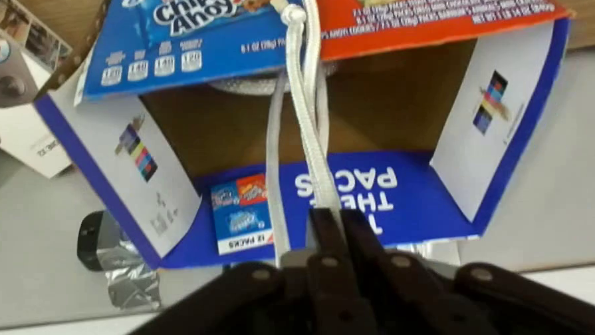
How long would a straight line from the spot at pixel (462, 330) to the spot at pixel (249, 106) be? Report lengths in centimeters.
38.0 cm
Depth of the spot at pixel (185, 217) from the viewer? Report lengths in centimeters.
35.0 cm
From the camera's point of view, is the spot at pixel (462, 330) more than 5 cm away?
yes
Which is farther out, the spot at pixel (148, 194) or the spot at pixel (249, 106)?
the spot at pixel (249, 106)
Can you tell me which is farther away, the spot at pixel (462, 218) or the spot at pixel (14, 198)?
the spot at pixel (14, 198)
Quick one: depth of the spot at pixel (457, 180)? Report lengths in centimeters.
34.8 cm
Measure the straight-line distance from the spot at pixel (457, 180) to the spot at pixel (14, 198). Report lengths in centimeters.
42.6 cm
